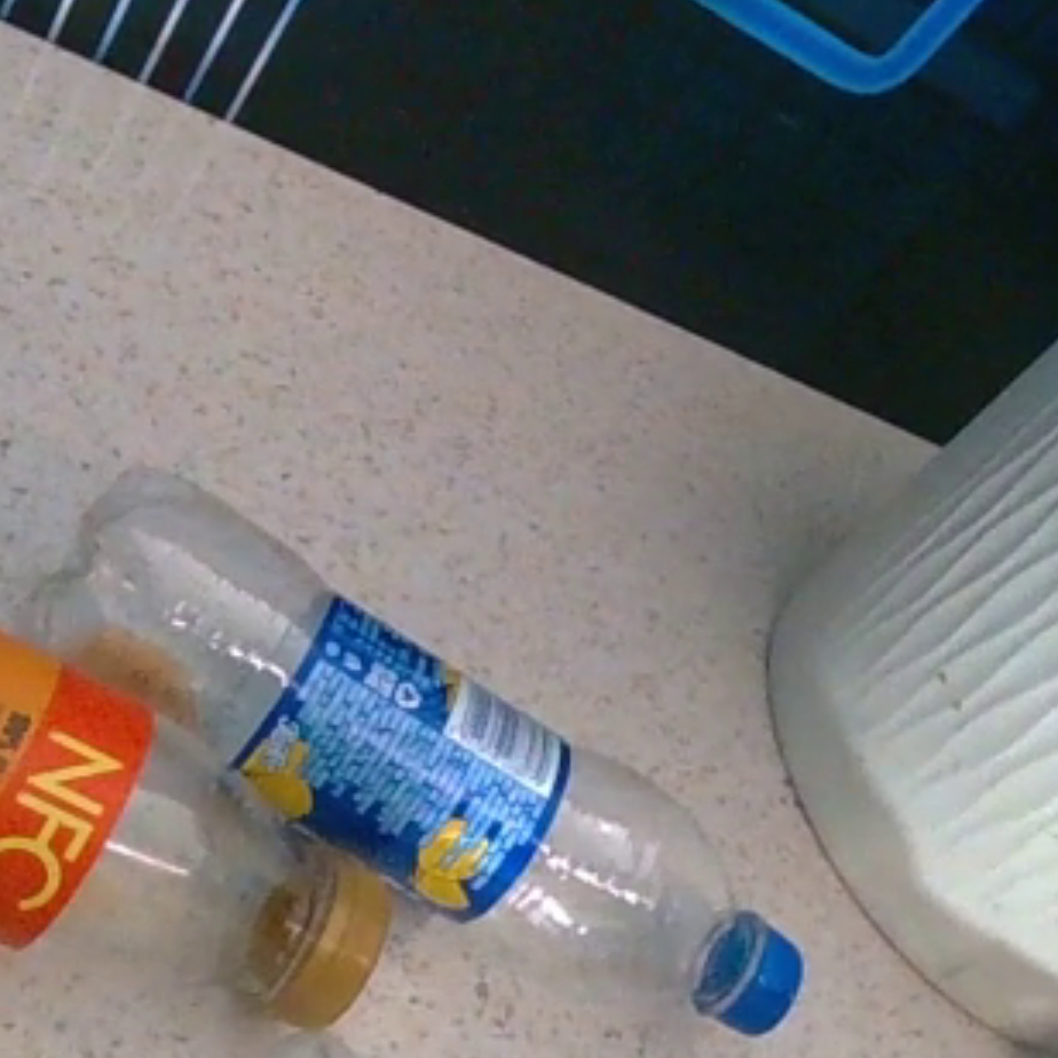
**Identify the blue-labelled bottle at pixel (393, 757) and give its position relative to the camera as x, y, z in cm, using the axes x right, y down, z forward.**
-3.7, 6.6, 33.0

